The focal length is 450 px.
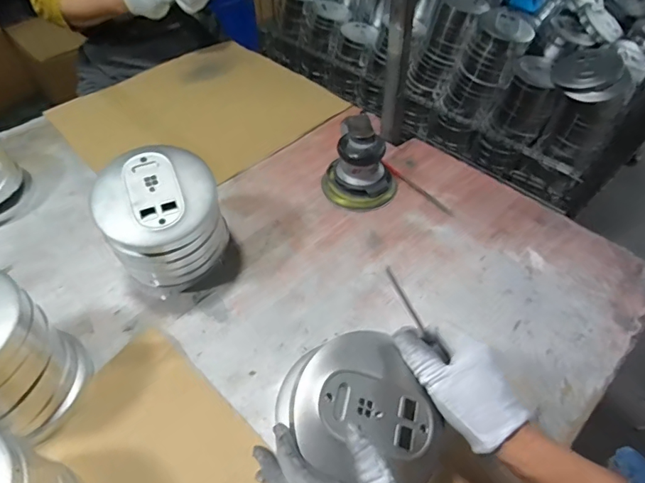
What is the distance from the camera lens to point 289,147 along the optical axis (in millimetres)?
798

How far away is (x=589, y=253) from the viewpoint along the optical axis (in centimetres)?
61.3

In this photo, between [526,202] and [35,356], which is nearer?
[35,356]

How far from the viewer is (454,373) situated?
37.5cm

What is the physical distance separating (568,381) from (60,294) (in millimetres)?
622

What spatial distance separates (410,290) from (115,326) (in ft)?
1.215

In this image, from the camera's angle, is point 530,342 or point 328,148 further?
point 328,148

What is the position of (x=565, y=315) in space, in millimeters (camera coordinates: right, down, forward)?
(296, 90, 553)

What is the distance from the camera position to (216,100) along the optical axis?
2.859 feet

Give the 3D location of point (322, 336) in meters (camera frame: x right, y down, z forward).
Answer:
(0.000, 0.114, 0.546)

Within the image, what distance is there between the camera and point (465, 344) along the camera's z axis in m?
0.387

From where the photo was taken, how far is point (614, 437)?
111.3 centimetres

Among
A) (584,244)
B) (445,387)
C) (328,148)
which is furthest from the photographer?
(328,148)

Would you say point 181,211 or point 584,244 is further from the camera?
point 584,244

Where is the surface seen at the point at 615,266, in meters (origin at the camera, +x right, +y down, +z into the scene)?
(0.384, 0.032, 0.596)

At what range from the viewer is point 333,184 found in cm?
70.1

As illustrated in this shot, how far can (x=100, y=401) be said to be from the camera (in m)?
0.490

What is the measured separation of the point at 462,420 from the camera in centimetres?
36.4

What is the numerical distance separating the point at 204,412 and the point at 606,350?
0.462m

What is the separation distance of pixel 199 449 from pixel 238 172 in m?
0.432

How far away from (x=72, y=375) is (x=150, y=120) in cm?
48.8

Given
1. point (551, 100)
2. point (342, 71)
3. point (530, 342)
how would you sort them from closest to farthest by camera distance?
1. point (530, 342)
2. point (551, 100)
3. point (342, 71)

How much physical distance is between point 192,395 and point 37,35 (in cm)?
226.6
